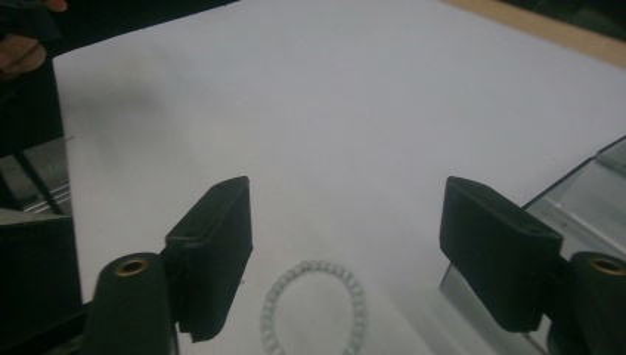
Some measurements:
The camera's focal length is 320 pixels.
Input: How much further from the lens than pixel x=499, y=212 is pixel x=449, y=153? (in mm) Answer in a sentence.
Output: The additional distance from the camera to pixel x=449, y=153, beyond pixel x=499, y=212, is 186 mm.
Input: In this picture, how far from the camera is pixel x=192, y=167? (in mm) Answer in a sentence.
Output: The estimated depth of pixel x=192, y=167 from the camera is 277 mm.
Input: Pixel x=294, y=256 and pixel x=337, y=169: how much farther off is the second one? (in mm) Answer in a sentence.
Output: Seen from the camera, pixel x=337, y=169 lies further off than pixel x=294, y=256 by about 48 mm.
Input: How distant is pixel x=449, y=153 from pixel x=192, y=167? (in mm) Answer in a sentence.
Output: The direct distance between pixel x=192, y=167 and pixel x=449, y=153 works out to 217 mm.
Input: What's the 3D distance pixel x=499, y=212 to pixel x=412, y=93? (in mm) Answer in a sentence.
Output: The distance separating pixel x=499, y=212 and pixel x=412, y=93 is roughly 266 mm.
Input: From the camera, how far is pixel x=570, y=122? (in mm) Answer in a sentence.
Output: The camera sees pixel x=570, y=122 at a depth of 276 mm.
